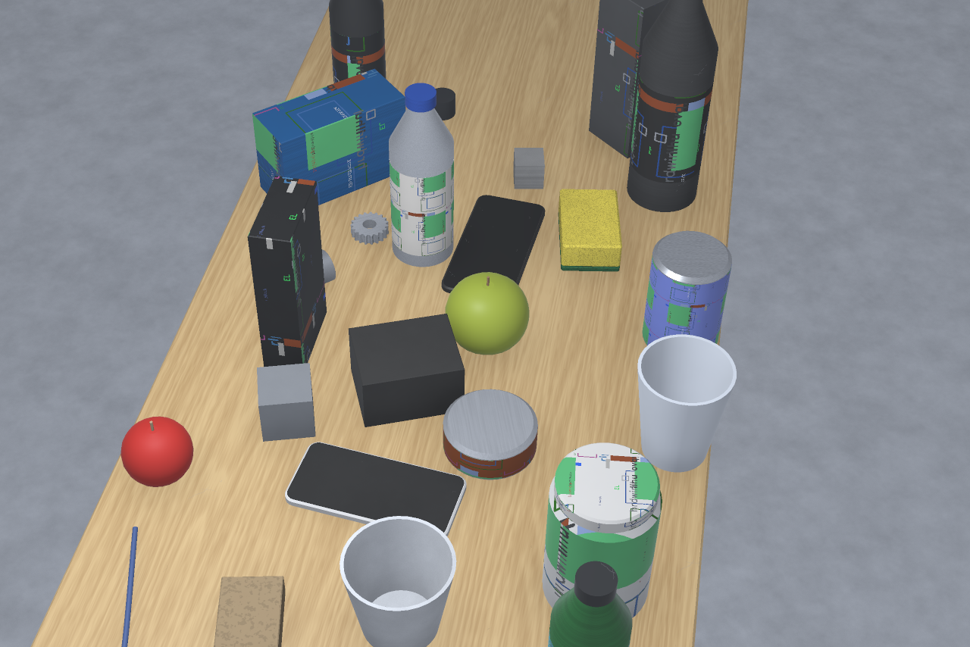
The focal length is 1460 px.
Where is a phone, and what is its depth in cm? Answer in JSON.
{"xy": [373, 487], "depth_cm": 128.1}
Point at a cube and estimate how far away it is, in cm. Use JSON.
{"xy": [286, 401], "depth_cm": 129.9}
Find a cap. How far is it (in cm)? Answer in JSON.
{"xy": [445, 103], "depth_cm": 166.6}
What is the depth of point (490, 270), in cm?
148.7
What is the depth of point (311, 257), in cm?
135.4
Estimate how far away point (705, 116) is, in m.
1.502
